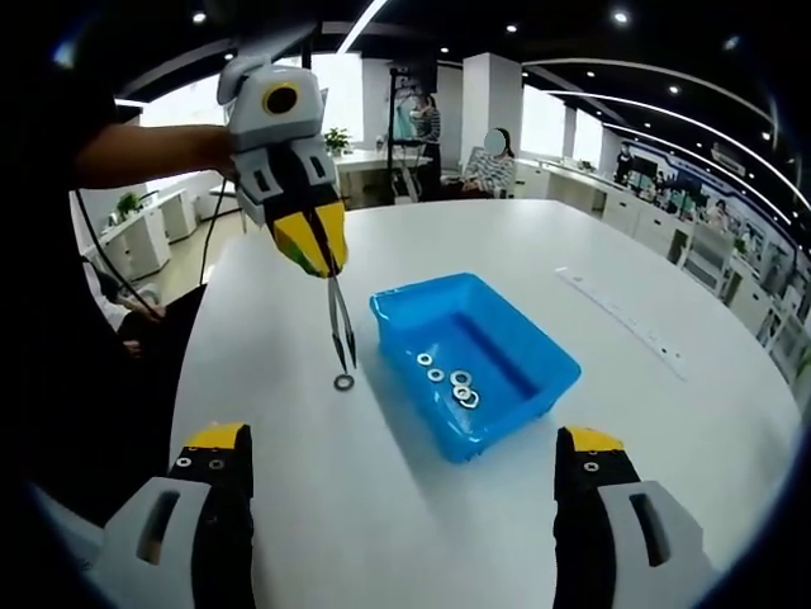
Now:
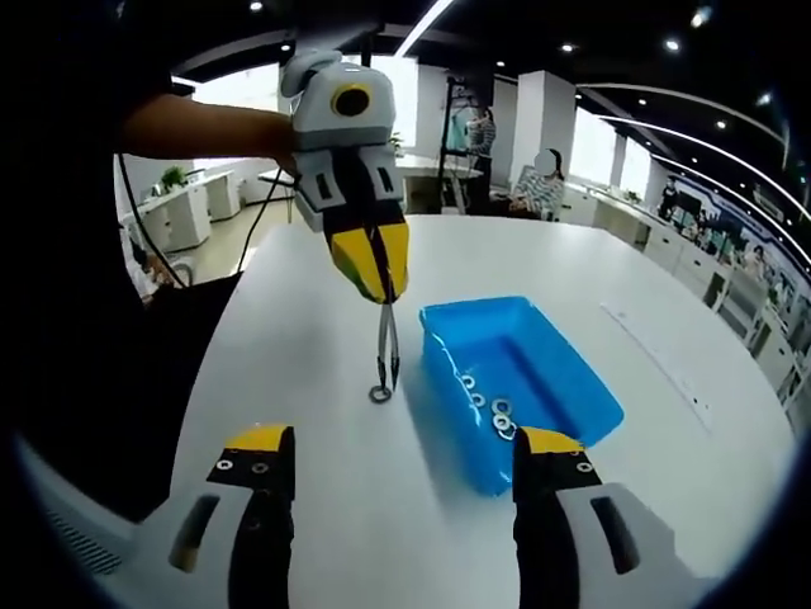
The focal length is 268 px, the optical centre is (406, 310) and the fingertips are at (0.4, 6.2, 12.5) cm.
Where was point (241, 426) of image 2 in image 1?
[200, 426]
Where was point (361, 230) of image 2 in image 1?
[299, 213]
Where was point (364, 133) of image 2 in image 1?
[295, 128]
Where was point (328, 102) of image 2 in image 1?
[260, 102]
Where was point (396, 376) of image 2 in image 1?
[354, 353]
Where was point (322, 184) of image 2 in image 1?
[260, 179]
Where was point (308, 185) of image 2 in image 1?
[248, 182]
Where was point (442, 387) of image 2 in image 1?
[401, 367]
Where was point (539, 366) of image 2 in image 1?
[493, 335]
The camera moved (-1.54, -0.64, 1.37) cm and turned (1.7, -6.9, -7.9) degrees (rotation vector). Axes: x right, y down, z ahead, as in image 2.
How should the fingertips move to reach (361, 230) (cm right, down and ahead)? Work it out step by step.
In image 1: (299, 213)
Lens distortion: too large to triangulate
Depth ≈ 15.7 cm
Right of the camera ≈ -2.7 cm
Down from the camera ≈ -4.9 cm
Offset = (right, down, depth) − fingertips = (-2.7, -4.9, 15.7) − (0.4, 6.2, 12.5) = (-3.1, -11.1, 3.2) cm
Between the fingers? no
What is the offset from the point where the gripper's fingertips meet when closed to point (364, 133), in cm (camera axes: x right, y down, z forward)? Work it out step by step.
In image 1: (295, 128)
Lens distortion: too large to triangulate
Depth ≈ 16.7 cm
Right of the camera ≈ -3.2 cm
Down from the camera ≈ -13.1 cm
Offset = (right, down, depth) − fingertips = (-3.2, -13.1, 16.7) − (0.4, 6.2, 12.5) = (-3.6, -19.3, 4.2) cm
Between the fingers? no
